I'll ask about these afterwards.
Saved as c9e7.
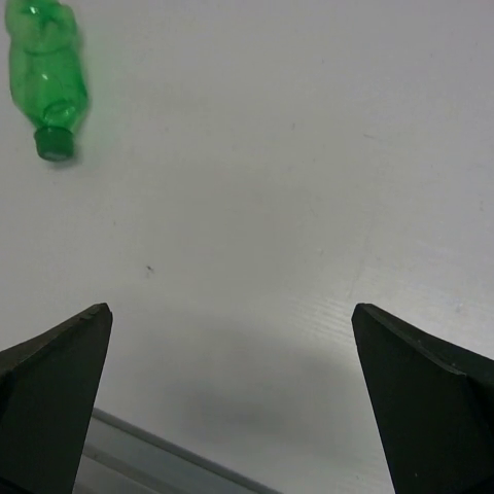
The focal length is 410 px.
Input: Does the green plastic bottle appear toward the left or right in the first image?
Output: Left
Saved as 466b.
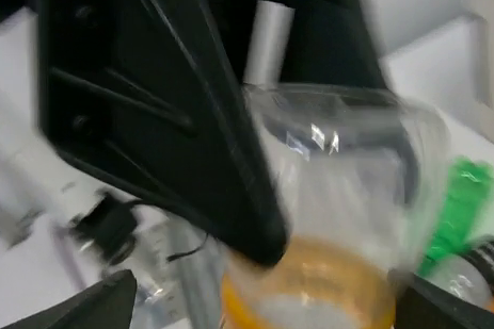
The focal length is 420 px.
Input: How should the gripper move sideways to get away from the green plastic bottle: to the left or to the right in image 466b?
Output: Left
